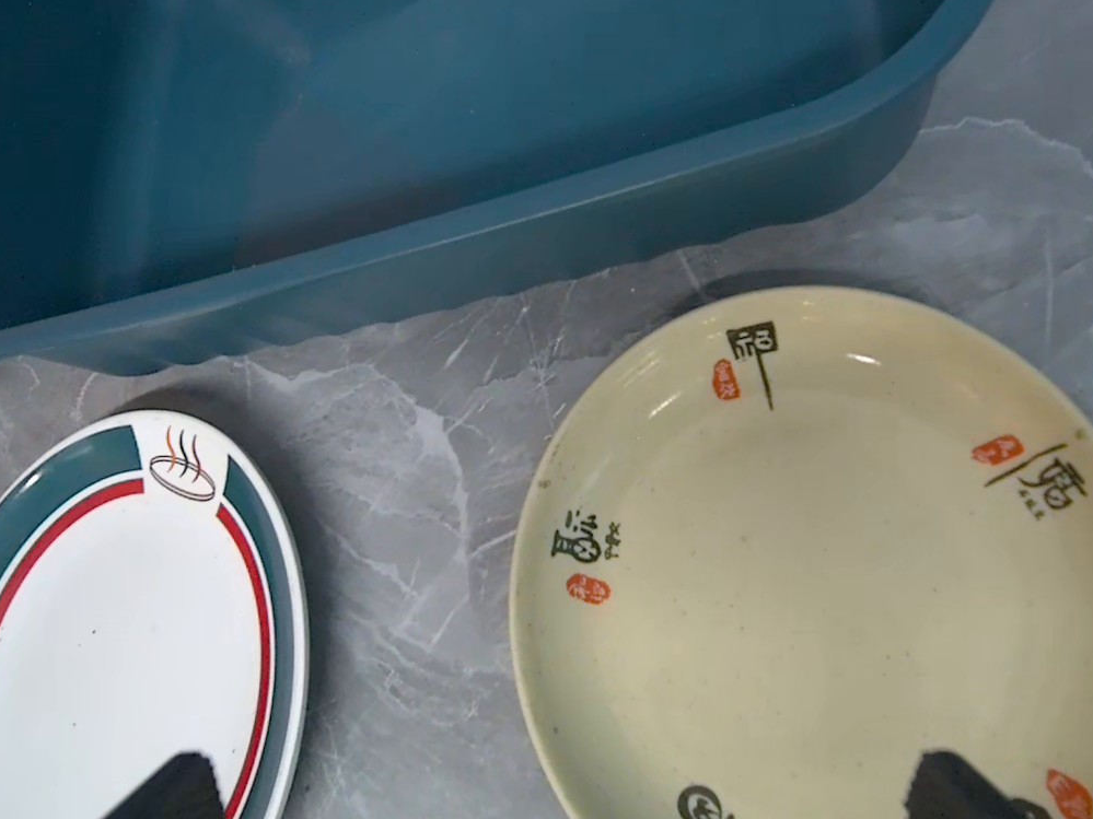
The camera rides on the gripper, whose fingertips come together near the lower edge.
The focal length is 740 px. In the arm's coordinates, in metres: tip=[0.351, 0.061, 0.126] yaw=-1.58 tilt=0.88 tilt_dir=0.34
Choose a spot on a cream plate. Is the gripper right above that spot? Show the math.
Cream plate: at (840, 621)
Going straight down, the gripper lands at: (716, 715)
Offset right in the picture ~ 0.034 m
Offset up in the picture ~ 0.022 m
Picture right, in the arm's axes = (cos(yaw), sin(yaw)) = (cos(-1.58), sin(-1.58)) = (-0.009, -1.000)
Picture up, in the arm's axes = (-sin(yaw), cos(yaw)) = (1.000, -0.009)
Move = offset right * picture right + offset up * picture up = 0.034 * (-0.009, -1.000) + 0.022 * (1.000, -0.009) = (0.022, -0.034) m
New position = tip + move = (0.351, 0.061) + (0.022, -0.034) = (0.373, 0.027) m
Length of the move = sqrt(0.022**2 + (-0.034)**2) = 0.040 m
Lined up (within 0.02 m)? 0.040 >= 0.02, so no
